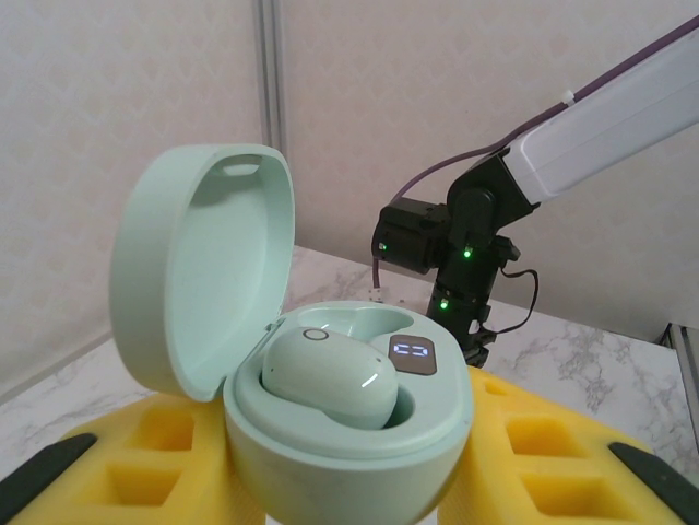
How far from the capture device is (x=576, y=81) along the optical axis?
584 mm

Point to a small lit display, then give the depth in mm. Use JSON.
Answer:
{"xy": [412, 352], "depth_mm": 86}

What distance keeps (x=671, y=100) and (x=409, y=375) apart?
31.3cm

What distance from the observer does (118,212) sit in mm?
598

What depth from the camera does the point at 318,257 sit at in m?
0.82

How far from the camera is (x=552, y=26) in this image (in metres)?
0.57

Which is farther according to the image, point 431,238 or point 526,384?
point 526,384

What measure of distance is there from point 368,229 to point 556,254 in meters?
0.34

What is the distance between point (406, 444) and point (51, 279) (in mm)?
614

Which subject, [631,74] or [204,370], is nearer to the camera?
[204,370]

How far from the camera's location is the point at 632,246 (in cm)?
63.4

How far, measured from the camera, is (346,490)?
6.2 centimetres

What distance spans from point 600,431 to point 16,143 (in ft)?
1.93

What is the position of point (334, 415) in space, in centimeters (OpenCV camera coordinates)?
(-0.2, 2.5, 6.8)

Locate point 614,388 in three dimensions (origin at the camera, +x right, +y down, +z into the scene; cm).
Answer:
(33.5, 15.9, 52.8)

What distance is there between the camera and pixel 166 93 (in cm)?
61.8

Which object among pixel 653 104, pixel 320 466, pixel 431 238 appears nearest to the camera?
pixel 320 466

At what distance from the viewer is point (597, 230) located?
648mm
